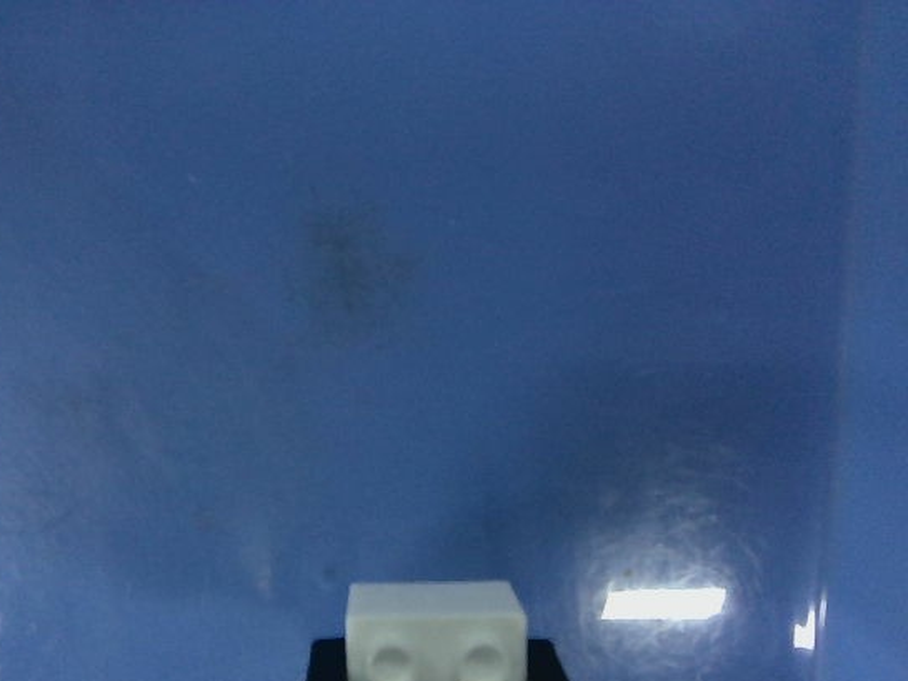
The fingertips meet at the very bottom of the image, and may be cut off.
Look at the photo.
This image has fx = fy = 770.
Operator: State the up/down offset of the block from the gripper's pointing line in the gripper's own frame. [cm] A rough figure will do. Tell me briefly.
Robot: Estimate: 2 cm up.
